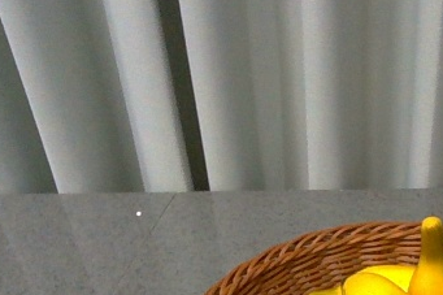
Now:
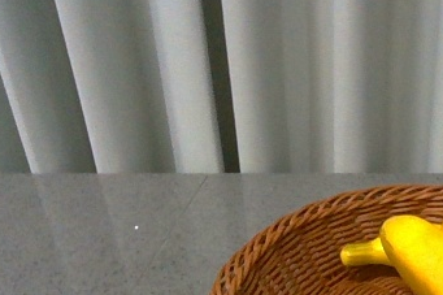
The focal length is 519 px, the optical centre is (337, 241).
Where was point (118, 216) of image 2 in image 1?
[75, 246]
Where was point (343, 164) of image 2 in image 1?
[319, 180]
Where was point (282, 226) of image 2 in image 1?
[239, 276]
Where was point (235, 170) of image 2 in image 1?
[204, 188]
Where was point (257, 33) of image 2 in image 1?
[221, 43]
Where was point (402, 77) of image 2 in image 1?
[379, 87]
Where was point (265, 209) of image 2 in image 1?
[233, 236]
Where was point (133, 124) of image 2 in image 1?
[94, 139]
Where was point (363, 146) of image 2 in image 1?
[339, 160]
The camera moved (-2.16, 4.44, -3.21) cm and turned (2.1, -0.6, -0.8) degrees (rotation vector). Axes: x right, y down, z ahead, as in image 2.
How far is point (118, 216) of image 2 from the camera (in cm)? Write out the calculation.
Match in image 1: (75, 246)
Lens distortion: small
With the camera's turn undone = (75, 246) rotated by (-2.1, 0.6, 0.8) degrees = (81, 261)
Parallax in y = 261 − 216 = 45 px
Pixels from centre = 261 − 241 = 20 px
Depth = (focal length × move down − pixels from centre × move ahead) ÷ parallax = (519 × 4.44 − 20 × (-3.21)) ÷ 45 = (2304.36 − (-64.2)) ÷ 45 = 2368.56 ÷ 45 = 52.6 cm
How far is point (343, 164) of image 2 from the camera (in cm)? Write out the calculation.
Match in image 1: (319, 180)
Lens distortion: small
With the camera's turn undone = (319, 180) rotated by (-2.1, 0.6, 0.8) degrees = (325, 199)
Parallax in y = 199 − 164 = 35 px
Pixels from centre = 199 − 241 = -42 px
Depth = (focal length × move down − pixels from centre × move ahead) ÷ parallax = (519 × 4.44 − (-42) × (-3.21)) ÷ 35 = (2304.36 − 134.82) ÷ 35 = 2169.54 ÷ 35 = 62.0 cm
